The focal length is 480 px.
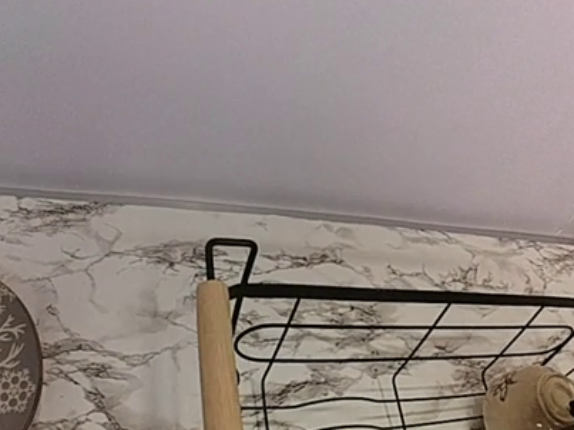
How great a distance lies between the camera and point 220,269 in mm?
519

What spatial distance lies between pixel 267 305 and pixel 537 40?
0.43 metres

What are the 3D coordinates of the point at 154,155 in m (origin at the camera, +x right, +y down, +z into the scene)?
(-0.153, -0.068, 0.538)

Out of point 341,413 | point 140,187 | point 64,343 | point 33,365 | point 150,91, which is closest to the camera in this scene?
point 33,365

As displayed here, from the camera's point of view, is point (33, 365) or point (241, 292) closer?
point (241, 292)

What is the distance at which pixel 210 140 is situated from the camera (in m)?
0.54

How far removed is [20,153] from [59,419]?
0.997 ft

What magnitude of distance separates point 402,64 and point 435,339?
0.32 m

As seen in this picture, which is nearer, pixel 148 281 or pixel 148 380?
pixel 148 380

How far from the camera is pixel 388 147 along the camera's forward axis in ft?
1.91

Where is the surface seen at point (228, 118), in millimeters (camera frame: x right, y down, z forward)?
(-65, -105, 519)

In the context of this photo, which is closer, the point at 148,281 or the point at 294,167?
the point at 148,281

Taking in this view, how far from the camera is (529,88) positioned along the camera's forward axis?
538 mm

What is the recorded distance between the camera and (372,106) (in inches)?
21.00

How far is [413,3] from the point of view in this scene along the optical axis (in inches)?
17.46

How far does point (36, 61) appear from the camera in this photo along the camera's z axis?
429mm

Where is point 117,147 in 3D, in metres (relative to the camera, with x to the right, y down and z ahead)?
(-0.192, -0.077, 0.521)

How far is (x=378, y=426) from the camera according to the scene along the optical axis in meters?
0.43

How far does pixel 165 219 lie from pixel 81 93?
0.17 meters

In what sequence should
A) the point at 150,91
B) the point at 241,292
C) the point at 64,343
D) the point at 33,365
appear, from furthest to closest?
the point at 150,91, the point at 64,343, the point at 33,365, the point at 241,292

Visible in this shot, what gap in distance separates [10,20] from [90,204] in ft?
0.74

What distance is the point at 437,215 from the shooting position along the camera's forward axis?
2.254 ft

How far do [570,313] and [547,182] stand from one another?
0.21 m
